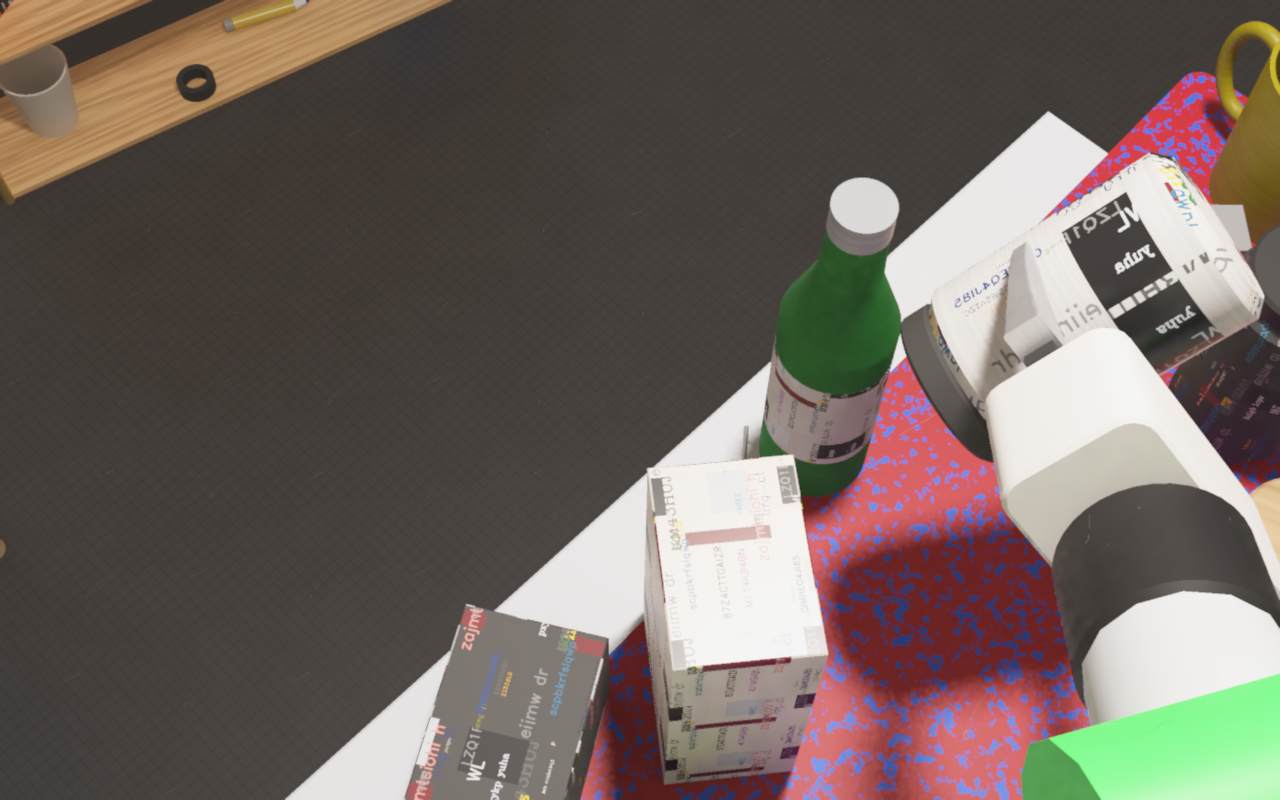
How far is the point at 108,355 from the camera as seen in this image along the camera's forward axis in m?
2.019

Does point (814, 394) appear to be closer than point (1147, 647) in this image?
No

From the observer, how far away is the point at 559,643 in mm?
796

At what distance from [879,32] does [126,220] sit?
1.033m

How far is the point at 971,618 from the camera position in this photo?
884 mm

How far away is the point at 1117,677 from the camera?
48.6cm

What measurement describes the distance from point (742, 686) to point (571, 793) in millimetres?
116

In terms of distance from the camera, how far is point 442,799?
759 mm

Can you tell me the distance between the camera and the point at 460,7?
2.296 meters

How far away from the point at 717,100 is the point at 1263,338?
1454 millimetres

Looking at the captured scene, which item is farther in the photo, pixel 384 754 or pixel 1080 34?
pixel 1080 34

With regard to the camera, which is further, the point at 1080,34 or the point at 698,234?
the point at 1080,34

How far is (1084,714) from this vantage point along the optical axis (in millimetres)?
859

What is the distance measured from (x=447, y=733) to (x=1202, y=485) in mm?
380

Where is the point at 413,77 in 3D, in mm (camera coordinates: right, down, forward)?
(-304, -433, 2235)

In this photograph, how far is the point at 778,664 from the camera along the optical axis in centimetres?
70.1

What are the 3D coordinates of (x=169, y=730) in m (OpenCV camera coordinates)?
(-0.507, 0.356, 1.791)
